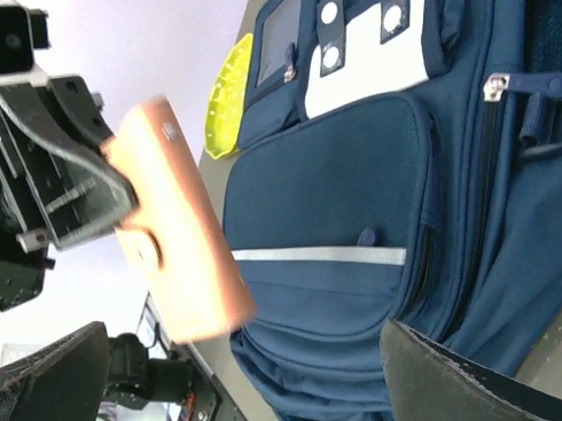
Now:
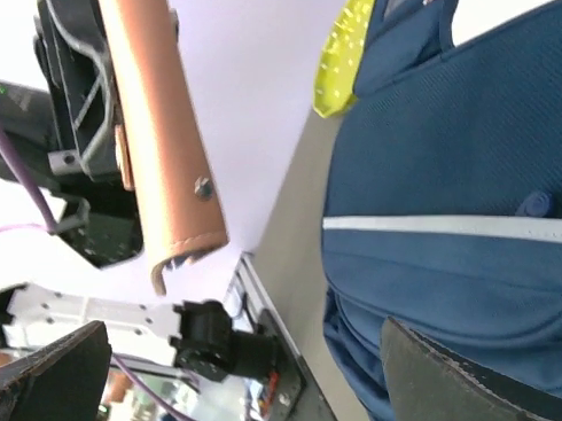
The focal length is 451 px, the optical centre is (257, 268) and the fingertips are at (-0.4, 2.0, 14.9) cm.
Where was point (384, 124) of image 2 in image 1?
[264, 174]
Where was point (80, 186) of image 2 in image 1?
out of view
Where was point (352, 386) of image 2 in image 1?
[258, 389]
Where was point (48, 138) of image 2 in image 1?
out of view
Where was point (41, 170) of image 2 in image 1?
out of view
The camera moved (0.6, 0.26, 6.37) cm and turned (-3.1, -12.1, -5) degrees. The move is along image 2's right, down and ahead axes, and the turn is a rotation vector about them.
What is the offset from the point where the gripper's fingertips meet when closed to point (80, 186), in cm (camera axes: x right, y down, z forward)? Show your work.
Same point in image 1: out of view, so can't triangulate
Depth by eye ≈ 34.5 cm
Right of the camera = (x - centre x) * depth / focal length = (80 - 257) * 34.5 / 451 = -13.5 cm
Down from the camera = (y - centre y) * depth / focal length = (186 - 268) * 34.5 / 451 = -6.3 cm
From the fingertips = (right, down, depth) - fingertips = (-13.5, -6.3, 34.5) - (-0.4, 2.0, 14.9) = (-13.1, -8.3, 19.6) cm
Would closing now pinch that exact spot? no
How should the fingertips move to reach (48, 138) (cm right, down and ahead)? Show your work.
Same point in image 1: out of view, so can't triangulate
Depth by eye ≈ 30.3 cm
Right of the camera ≈ -14.2 cm
Down from the camera ≈ -8.9 cm
From the fingertips = (right, down, depth) - fingertips = (-14.2, -8.9, 30.3) - (-0.4, 2.0, 14.9) = (-13.8, -10.9, 15.4) cm
Would closing now pinch that exact spot? no
